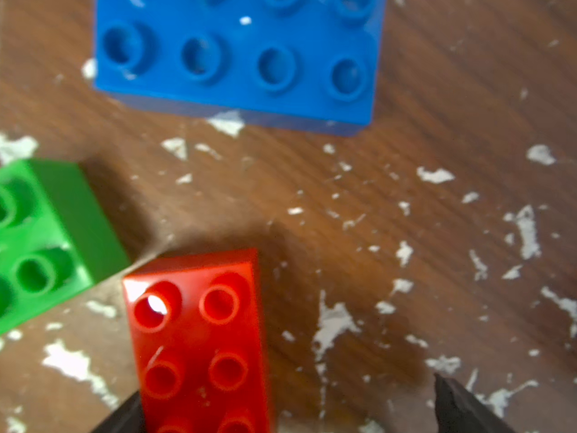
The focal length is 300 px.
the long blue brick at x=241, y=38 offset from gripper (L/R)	Left: 0.01 meters
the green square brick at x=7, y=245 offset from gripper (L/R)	Left: 0.07 meters
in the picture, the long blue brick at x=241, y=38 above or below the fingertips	Above
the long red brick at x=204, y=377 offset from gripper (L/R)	Left: 0.02 meters
